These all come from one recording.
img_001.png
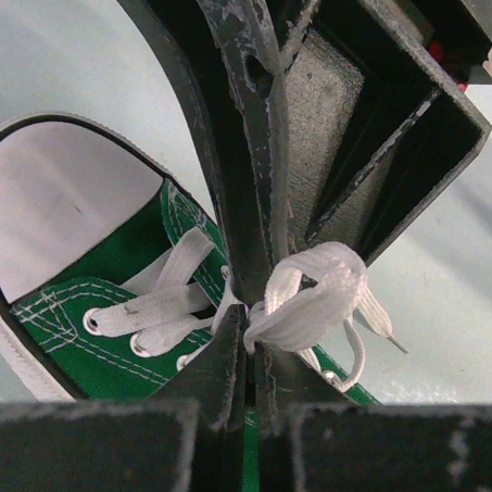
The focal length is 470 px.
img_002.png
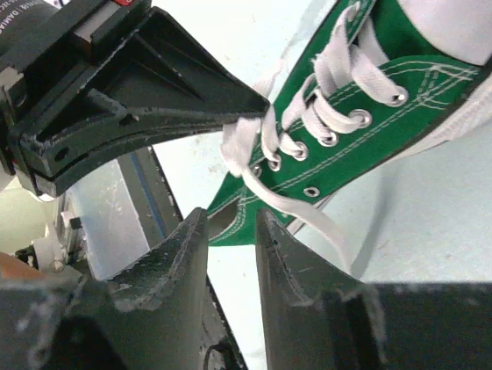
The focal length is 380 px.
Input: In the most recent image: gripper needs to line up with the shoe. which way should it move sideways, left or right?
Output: right
